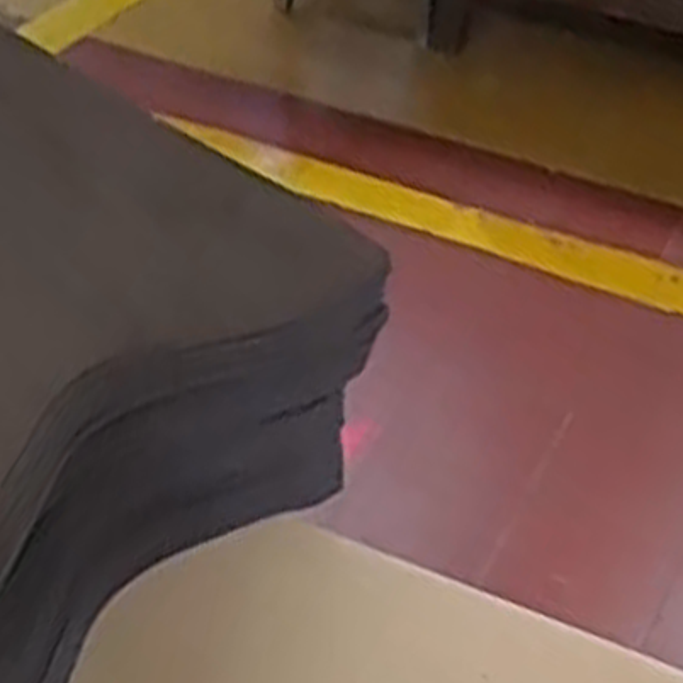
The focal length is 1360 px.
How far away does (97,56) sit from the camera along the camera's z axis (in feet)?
7.82

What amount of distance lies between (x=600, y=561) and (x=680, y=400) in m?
0.31

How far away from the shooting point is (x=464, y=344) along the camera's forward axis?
74.20 inches

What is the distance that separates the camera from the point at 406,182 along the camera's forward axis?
2194 mm

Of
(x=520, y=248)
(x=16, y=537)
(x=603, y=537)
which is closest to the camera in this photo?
(x=16, y=537)

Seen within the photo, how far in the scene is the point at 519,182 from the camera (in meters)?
2.25

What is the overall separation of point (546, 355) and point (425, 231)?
0.34 meters

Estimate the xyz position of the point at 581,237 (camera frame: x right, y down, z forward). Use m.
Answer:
(0.362, -0.156, 2.118)

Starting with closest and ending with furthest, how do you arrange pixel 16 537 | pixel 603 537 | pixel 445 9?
pixel 16 537 < pixel 603 537 < pixel 445 9

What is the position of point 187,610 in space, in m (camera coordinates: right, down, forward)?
(-0.059, 0.104, 0.521)

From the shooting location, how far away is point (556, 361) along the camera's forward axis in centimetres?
191.3

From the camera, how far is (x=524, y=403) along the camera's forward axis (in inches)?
72.84

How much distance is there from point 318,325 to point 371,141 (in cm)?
183.8

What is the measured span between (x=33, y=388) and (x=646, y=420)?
4.986ft

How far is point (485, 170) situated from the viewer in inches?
88.34

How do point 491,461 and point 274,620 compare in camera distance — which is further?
point 491,461

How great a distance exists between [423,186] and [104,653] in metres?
1.76

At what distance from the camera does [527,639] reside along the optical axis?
20.67 inches

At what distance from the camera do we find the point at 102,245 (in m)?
0.48

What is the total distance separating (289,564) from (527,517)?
123.8cm

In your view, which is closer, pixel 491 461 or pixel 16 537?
pixel 16 537

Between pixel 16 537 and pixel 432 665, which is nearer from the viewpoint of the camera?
pixel 16 537

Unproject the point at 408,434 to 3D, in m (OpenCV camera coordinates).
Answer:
(0.086, 0.120, 1.765)
